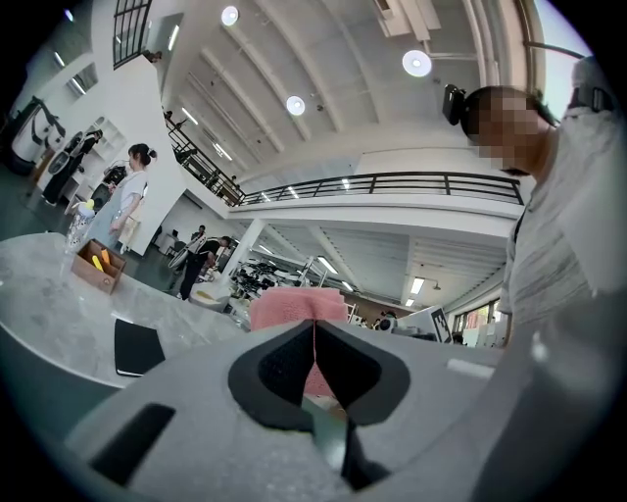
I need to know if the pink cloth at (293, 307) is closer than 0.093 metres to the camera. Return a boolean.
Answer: False
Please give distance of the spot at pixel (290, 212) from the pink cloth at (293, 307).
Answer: The distance from the spot at pixel (290, 212) to the pink cloth at (293, 307) is 3.03 metres.
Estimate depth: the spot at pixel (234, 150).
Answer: From the viewpoint of this photo, the spot at pixel (234, 150) is 5.63 metres away.
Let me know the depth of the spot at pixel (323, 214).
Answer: From where the picture was taken, the spot at pixel (323, 214) is about 2.48 metres away.
